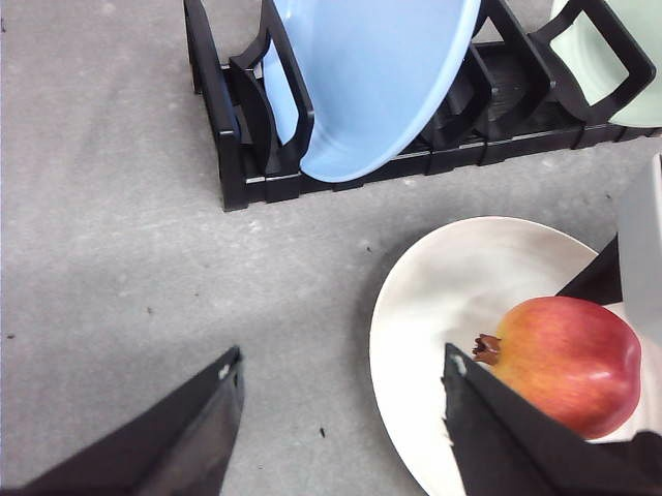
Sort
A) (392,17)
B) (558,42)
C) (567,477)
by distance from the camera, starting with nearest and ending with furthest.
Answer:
(567,477)
(392,17)
(558,42)

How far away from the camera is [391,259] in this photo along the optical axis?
0.333 metres

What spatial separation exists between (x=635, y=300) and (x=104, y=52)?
0.395 m

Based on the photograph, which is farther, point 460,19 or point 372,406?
point 372,406

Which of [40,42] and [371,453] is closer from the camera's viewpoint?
[371,453]

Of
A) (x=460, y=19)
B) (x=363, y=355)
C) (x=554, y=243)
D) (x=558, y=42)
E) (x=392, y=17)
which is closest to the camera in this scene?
(x=460, y=19)

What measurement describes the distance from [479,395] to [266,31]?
1.016 ft

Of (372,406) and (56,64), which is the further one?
(56,64)

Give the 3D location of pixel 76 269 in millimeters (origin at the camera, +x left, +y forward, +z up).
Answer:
(163, 288, -13)

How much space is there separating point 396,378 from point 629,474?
218mm

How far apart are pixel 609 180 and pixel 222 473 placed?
1.334 feet

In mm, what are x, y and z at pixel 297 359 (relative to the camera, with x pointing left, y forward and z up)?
(29, 288, -69)

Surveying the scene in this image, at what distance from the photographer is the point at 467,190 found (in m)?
0.374

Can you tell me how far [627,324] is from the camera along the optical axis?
0.788 feet

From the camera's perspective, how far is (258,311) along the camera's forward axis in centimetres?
29.7

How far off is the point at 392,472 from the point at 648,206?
7.53 inches

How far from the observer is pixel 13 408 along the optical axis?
9.75 inches

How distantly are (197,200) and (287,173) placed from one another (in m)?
0.065

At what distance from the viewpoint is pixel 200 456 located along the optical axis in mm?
93

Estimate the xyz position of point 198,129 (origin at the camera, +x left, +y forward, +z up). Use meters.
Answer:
(0.110, 0.353, 0.088)

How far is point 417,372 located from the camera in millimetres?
294

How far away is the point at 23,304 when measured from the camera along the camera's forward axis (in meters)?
0.273

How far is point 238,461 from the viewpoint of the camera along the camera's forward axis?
0.842 feet
